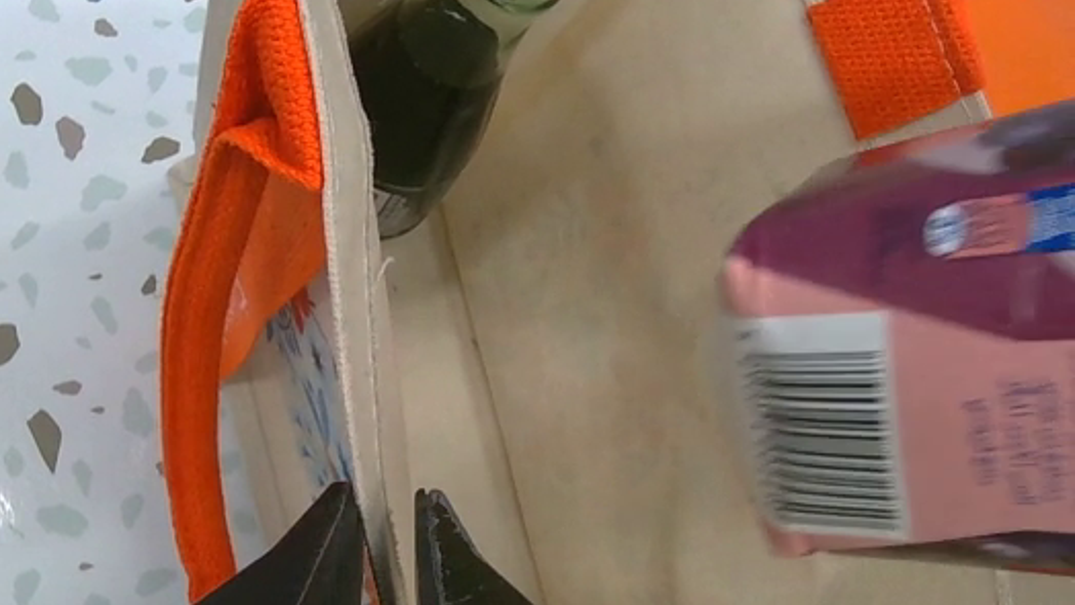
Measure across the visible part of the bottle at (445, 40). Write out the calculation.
True size ≈ 3.5 cm
Endpoints: (385, 4), (501, 73)
Size in the image = √((501 - 385)² + (73 - 4)²) = 135 px
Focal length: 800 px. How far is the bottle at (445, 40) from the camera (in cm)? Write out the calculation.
Depth = focal length · true size / size in the image = 800 · 3.5 / 135 = 20.7 cm
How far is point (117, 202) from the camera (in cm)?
37.0
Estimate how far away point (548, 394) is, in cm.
36.1
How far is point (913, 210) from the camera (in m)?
0.114
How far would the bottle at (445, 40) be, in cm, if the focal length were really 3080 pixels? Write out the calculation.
Depth = focal length · true size / size in the image = 3080 · 3.5 / 135 = 79.9 cm
